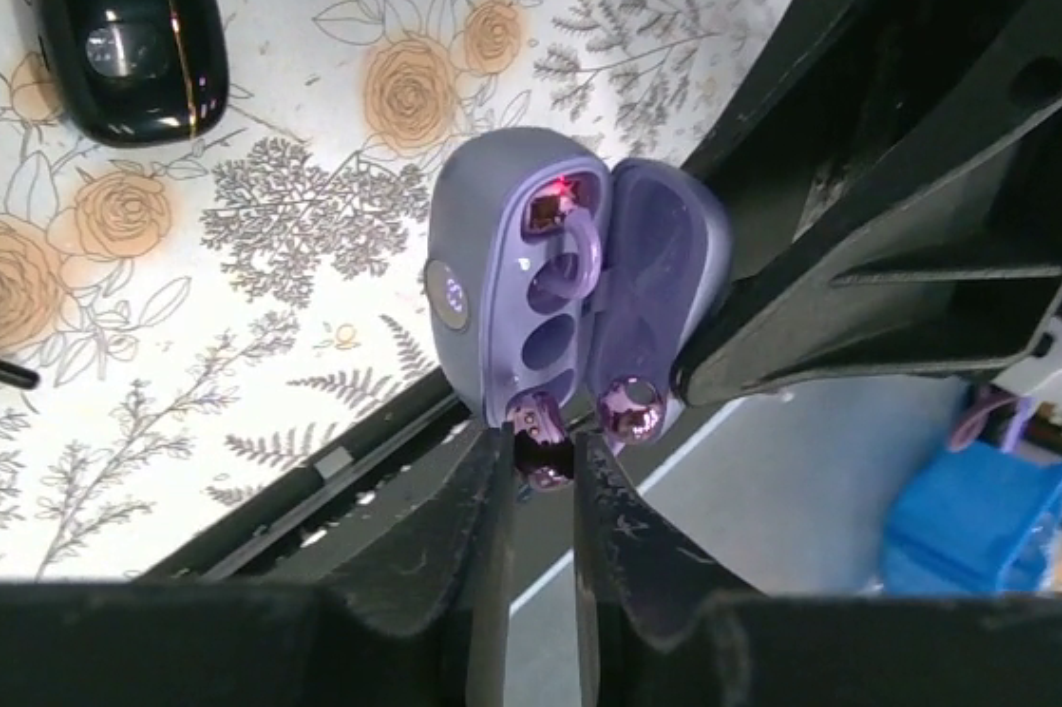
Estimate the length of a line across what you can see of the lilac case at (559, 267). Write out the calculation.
True size ~ 6.1 cm
Edges: (425, 289), (729, 240)
Size in pixels = sqrt((729 - 425)**2 + (289 - 240)**2) = 308 px
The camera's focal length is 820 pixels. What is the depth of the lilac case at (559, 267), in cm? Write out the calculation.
Depth = focal length * true size / size in pixels = 820 * 6.1 / 308 = 16.2 cm
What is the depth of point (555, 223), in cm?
14.2
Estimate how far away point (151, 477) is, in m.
0.274
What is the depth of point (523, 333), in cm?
15.5
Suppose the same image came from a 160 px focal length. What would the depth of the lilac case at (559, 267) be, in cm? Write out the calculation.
Depth = focal length * true size / size in pixels = 160 * 6.1 / 308 = 3.2 cm
